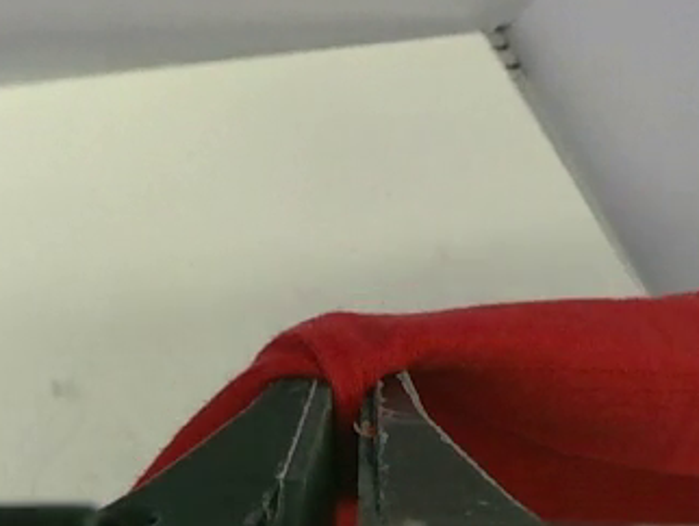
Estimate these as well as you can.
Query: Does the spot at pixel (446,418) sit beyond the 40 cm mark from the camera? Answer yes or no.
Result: no
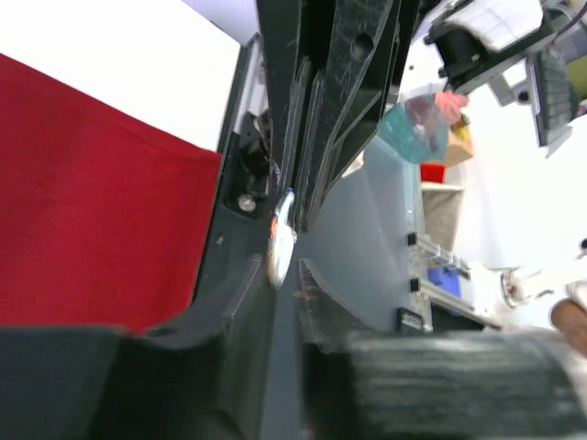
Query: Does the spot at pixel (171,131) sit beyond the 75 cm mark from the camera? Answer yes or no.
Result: no
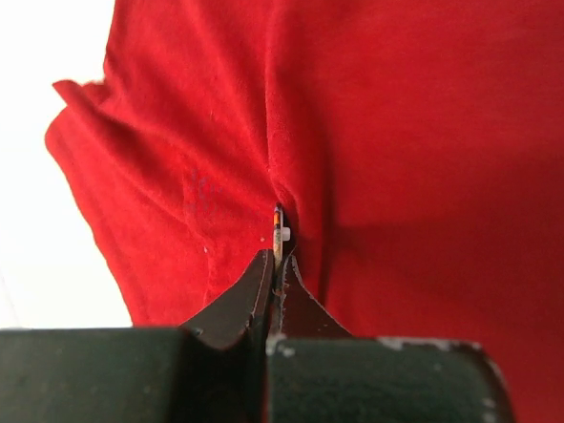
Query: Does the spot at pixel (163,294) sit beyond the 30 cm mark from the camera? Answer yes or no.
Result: no
